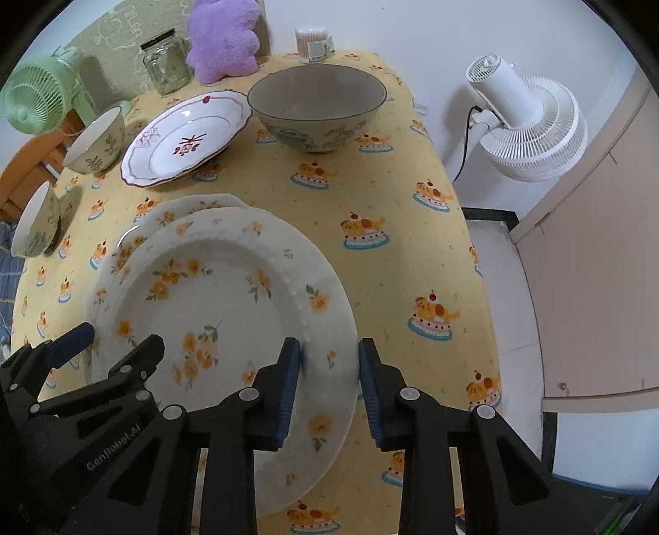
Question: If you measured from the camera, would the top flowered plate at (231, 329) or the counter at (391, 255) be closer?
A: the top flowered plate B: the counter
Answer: A

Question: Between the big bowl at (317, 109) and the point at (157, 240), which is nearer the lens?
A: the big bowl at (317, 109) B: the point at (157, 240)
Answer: B

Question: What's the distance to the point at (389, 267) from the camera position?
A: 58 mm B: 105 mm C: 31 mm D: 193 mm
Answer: D

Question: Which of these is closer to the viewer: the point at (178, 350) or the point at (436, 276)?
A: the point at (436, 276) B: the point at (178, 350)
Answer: B

